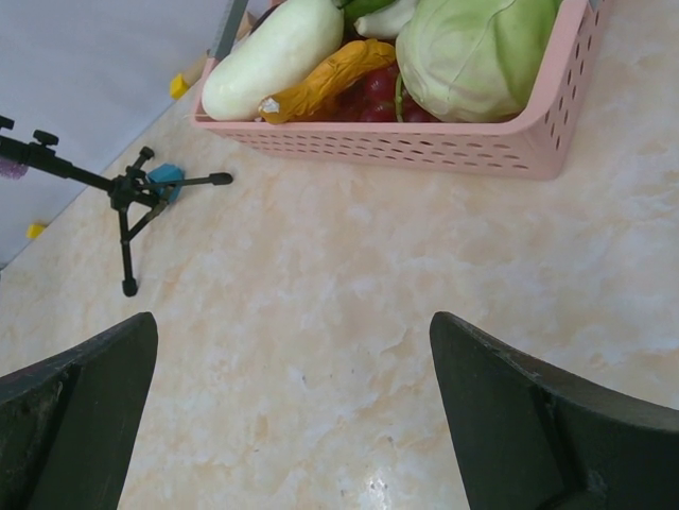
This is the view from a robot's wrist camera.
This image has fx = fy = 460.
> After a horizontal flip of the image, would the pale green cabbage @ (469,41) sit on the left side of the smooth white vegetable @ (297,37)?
yes
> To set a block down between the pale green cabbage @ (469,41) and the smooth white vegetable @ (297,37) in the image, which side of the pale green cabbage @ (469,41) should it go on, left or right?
left
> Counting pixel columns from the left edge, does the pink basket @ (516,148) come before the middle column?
no
